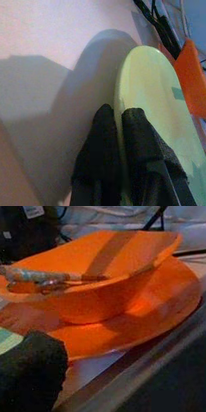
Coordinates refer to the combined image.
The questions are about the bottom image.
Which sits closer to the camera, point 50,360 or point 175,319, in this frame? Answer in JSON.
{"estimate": "point 50,360"}
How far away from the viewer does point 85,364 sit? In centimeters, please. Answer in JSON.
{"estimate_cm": 28.1}
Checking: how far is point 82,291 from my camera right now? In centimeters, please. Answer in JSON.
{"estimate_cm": 27.3}
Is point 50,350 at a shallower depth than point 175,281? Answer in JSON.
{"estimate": true}
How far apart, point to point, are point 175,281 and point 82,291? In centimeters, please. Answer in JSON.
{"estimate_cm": 12.6}
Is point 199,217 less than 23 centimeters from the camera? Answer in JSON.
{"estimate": false}
